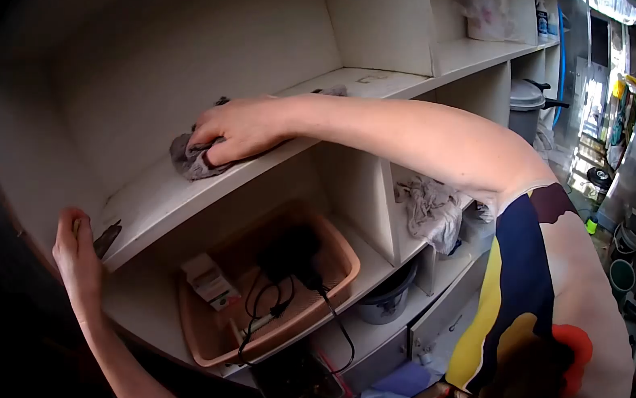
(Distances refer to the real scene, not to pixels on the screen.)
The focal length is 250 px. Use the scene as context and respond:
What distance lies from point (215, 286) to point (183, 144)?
351 millimetres

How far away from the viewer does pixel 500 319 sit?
0.488 ft

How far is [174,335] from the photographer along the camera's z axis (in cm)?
37.7

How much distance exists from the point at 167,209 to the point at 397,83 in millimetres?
354

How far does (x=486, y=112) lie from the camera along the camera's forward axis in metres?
0.529

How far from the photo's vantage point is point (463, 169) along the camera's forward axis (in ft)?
0.607

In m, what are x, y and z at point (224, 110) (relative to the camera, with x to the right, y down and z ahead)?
(-0.104, -0.095, 0.247)

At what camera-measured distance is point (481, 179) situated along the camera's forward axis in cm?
18.1

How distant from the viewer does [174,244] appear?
1.563ft

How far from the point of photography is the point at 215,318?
20.45 inches

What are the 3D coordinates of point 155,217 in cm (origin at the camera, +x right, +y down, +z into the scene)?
(-18.4, 2.1, 23.7)

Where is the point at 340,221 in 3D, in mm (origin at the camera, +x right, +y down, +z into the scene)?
(62, 63, 685)

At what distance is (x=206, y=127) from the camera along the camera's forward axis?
0.249m

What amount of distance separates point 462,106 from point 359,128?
21.00 inches

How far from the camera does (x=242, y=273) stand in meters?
0.597
